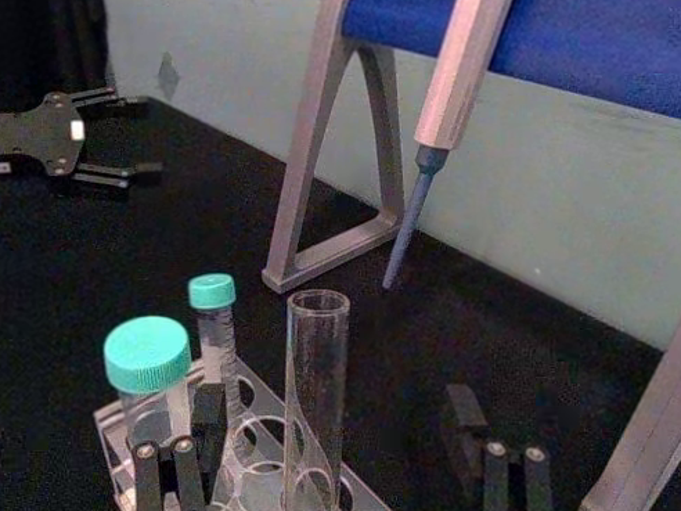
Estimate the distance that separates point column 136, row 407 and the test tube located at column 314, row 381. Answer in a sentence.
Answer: I get 4.1 inches.
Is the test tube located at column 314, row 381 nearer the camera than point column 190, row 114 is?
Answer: yes
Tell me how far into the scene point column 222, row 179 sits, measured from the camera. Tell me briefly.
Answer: Looks like 24.8 inches.
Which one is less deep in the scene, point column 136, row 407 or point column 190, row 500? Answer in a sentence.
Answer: Point column 190, row 500 is the nearer one.
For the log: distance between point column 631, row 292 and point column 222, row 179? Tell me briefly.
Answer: 16.9 inches
